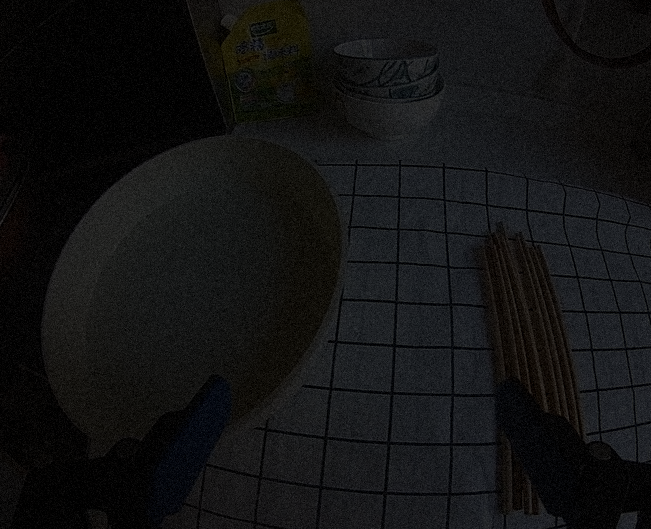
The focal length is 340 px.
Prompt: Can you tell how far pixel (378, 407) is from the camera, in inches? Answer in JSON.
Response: {"value_in": 9.3}

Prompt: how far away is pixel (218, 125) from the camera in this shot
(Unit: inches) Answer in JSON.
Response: {"value_in": 17.3}

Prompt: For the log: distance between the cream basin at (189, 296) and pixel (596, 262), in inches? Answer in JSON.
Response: {"value_in": 16.2}

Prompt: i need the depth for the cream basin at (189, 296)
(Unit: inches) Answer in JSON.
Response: {"value_in": 11.1}

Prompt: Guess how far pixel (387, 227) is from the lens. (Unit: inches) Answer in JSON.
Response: {"value_in": 12.8}

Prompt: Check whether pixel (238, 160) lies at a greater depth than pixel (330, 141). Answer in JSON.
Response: {"value": false}

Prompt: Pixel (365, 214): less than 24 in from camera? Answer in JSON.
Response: {"value": true}

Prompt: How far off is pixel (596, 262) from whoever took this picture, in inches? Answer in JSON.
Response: {"value_in": 10.8}

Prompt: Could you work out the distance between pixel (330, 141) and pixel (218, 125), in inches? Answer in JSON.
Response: {"value_in": 6.6}

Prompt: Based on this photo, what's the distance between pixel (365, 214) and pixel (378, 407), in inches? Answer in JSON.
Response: {"value_in": 7.4}

